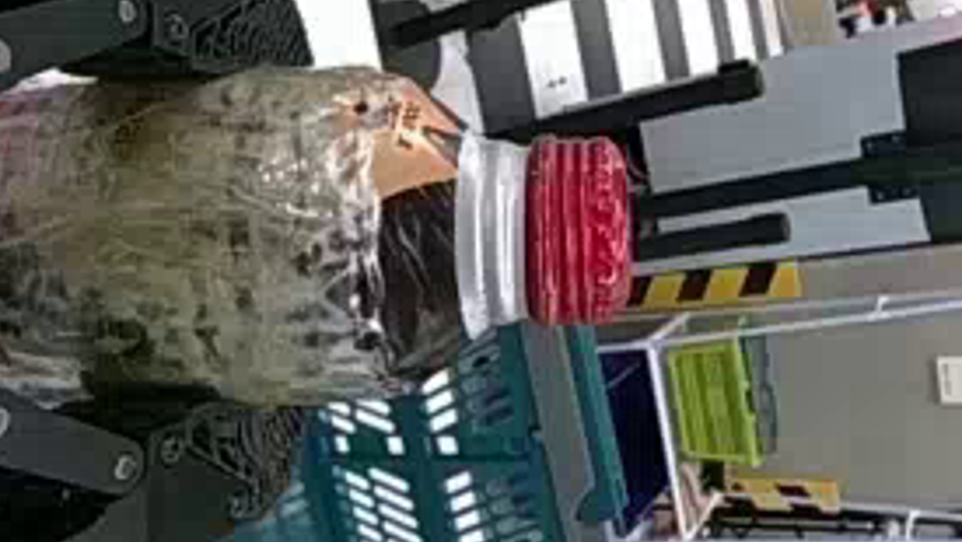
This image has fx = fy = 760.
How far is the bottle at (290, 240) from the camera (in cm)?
14.9
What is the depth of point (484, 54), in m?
2.371
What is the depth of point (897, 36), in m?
1.945
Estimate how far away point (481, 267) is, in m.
0.148
